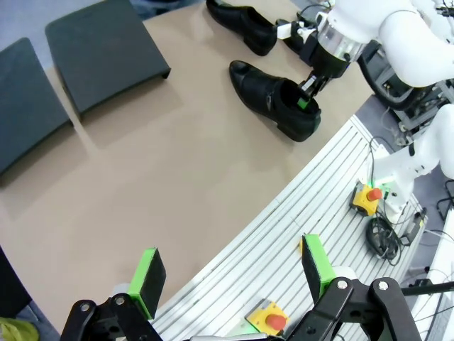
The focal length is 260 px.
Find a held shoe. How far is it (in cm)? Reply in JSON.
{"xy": [273, 99], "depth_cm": 54.3}
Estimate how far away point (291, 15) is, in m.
0.822
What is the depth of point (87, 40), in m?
0.440
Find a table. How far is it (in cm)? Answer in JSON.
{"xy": [142, 177], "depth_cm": 48.7}
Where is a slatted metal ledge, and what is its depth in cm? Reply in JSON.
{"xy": [284, 213], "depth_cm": 71.0}
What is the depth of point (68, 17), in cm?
42.0
